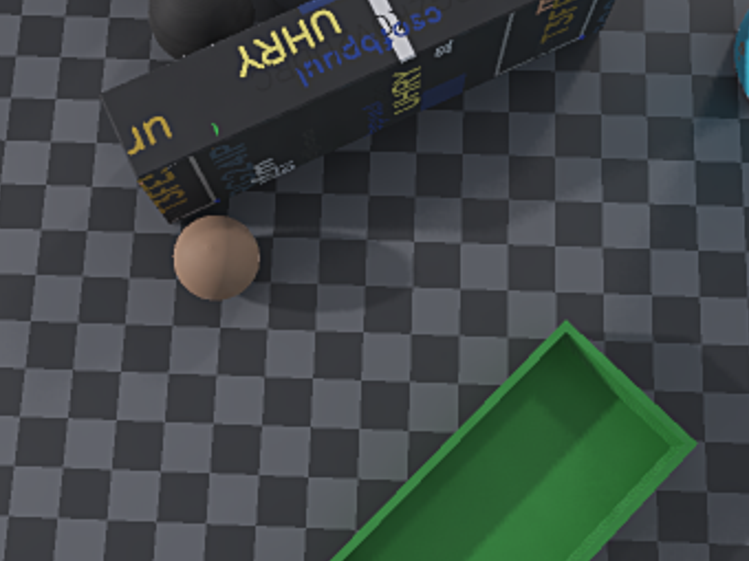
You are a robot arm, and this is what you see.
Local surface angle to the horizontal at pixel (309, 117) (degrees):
90
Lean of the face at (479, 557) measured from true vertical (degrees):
90
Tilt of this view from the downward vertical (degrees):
13
